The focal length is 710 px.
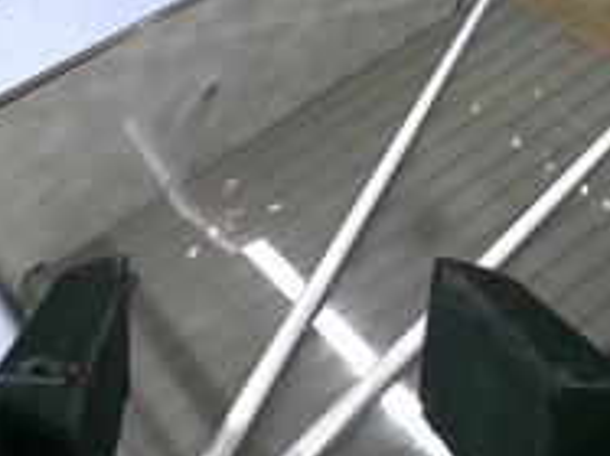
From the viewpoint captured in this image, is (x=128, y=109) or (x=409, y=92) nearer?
(x=128, y=109)

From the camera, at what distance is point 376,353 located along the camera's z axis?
230mm

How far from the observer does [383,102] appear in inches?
11.38

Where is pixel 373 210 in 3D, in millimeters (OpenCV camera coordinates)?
(24, -6, 261)

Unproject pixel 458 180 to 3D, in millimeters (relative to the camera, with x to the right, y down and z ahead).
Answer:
(54, -17, 267)

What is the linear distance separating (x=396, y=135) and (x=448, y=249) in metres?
0.053

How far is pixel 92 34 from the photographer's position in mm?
322

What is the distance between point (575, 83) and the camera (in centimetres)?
29.2

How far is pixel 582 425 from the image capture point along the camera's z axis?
7.3 cm

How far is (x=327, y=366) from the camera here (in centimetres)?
22.8

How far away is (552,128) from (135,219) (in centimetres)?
15.9

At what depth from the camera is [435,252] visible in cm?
25.1

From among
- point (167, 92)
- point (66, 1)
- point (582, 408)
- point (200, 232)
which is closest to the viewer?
point (582, 408)

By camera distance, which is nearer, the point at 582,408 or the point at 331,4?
the point at 582,408

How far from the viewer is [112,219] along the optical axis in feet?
0.846

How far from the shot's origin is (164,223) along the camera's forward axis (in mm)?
261

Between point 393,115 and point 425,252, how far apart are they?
63 millimetres

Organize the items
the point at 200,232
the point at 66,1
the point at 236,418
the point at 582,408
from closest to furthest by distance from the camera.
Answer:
the point at 582,408 → the point at 236,418 → the point at 200,232 → the point at 66,1

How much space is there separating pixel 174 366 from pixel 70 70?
99 mm

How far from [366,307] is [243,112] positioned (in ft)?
0.288

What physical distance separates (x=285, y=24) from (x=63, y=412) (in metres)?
0.209

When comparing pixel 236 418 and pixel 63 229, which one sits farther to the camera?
pixel 63 229

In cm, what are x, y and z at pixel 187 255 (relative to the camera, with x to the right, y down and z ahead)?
(-4.3, 1.0, 25.3)
